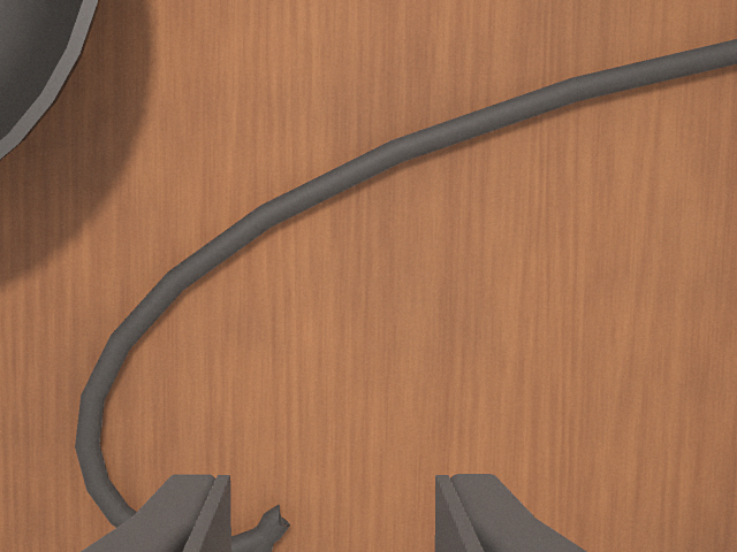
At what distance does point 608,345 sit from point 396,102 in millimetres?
88

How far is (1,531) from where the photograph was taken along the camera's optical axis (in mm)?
218

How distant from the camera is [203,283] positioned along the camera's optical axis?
216mm

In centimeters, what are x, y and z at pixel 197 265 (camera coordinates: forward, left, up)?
(20.9, 4.5, 0.3)

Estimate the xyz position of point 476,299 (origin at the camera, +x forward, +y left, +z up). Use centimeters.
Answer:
(22.2, -2.9, -0.6)

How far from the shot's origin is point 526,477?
227mm

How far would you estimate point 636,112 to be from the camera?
221mm

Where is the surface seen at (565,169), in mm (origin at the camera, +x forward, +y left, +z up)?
(221, -53, 29)

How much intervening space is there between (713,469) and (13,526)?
0.20 metres

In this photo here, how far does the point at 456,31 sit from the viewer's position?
21.6cm

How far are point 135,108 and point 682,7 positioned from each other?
0.485 ft

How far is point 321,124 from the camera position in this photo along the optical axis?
0.21 metres

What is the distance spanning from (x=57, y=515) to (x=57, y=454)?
0.057ft

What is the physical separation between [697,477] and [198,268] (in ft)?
0.49

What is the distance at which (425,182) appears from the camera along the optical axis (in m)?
0.22

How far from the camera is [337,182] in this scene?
21.0cm

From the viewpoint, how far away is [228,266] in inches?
8.53
